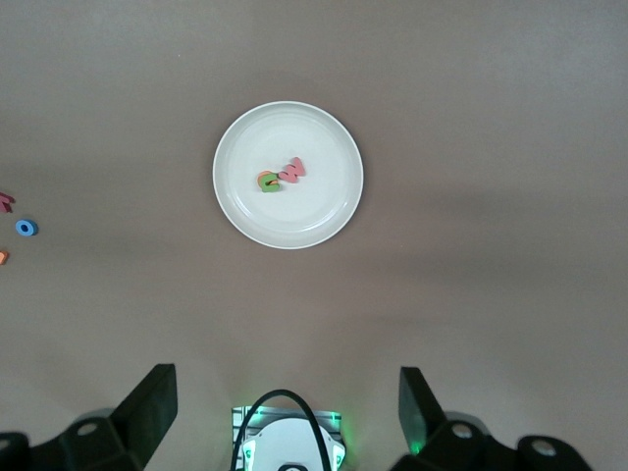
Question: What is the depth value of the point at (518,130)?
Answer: 49.6 cm

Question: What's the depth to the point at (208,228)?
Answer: 55.3 cm

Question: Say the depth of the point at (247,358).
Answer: 63.6 cm

